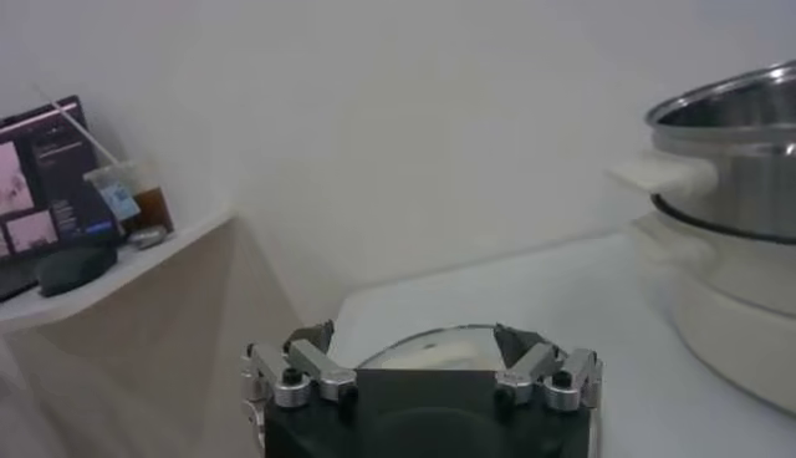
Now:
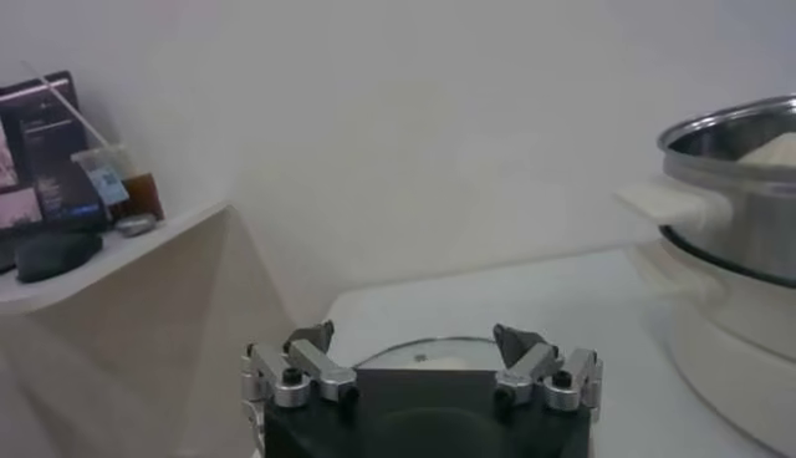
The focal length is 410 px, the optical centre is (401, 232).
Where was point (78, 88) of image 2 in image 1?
[86, 110]
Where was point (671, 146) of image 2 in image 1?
[658, 121]
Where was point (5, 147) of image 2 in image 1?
[19, 172]
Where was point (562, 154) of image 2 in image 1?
[558, 142]
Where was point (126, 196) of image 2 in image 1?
[137, 210]
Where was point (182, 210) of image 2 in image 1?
[191, 222]
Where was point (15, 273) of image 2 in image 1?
[37, 288]
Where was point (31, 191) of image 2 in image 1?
[47, 213]
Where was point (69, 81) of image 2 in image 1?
[77, 104]
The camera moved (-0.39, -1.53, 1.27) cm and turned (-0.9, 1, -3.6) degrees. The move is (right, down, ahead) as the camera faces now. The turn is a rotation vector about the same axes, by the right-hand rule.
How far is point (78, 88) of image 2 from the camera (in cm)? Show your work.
In image 1: (86, 110)
Lens distortion: small
Corrected for the turn = (86, 110) rotated by (0.9, -1, 3.6) degrees = (81, 81)
Disparity in y = 81 - 88 = -7 px, too small to triangulate
Estimated depth: about 66.6 cm
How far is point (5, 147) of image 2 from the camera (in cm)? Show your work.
In image 1: (19, 172)
Lens distortion: small
Corrected for the turn = (19, 172) rotated by (0.9, -1, 3.6) degrees = (9, 140)
Disparity in y = 140 - 147 = -7 px, too small to triangulate
Estimated depth: about 66.9 cm
